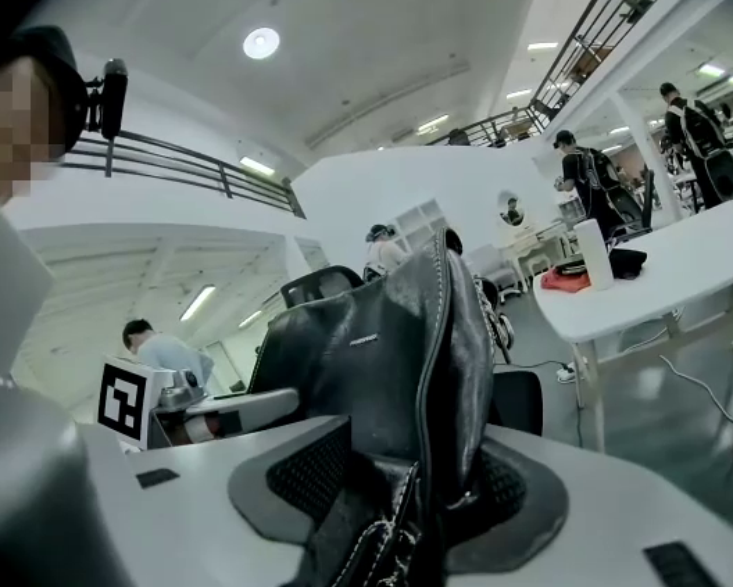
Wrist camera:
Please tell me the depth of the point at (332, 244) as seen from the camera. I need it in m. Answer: It's roughly 3.7 m from the lens.
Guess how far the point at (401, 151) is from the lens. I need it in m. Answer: 3.2 m from the camera.
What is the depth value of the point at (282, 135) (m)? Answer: About 4.8 m from the camera.
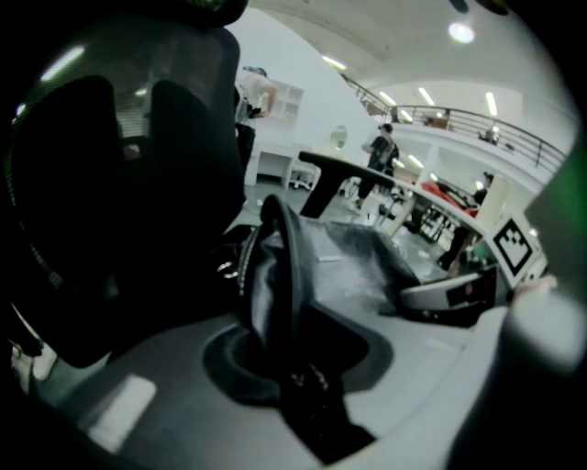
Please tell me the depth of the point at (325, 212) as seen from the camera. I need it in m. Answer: It's roughly 2.1 m from the lens.
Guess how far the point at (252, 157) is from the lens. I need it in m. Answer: 1.9 m from the camera.
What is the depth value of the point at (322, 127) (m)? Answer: About 2.4 m from the camera.
